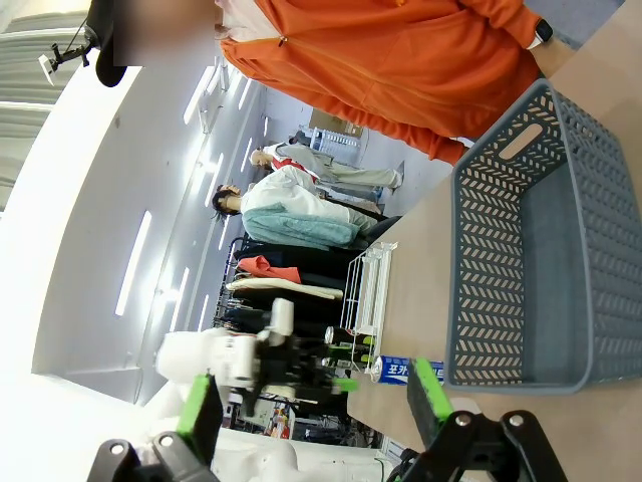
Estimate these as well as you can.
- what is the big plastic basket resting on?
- a tan tabletop
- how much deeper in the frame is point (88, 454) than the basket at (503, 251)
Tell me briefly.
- Something like 498 mm.
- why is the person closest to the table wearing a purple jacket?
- the jacket is actually orange, not purple.
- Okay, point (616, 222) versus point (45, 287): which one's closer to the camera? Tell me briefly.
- Closer: point (616, 222)
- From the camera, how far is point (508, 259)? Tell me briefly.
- Around 470 mm.
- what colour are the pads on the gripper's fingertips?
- bright green
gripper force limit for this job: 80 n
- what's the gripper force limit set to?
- the gripper force limit is set to 80 n.
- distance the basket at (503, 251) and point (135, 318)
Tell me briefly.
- About 3407 mm apart.
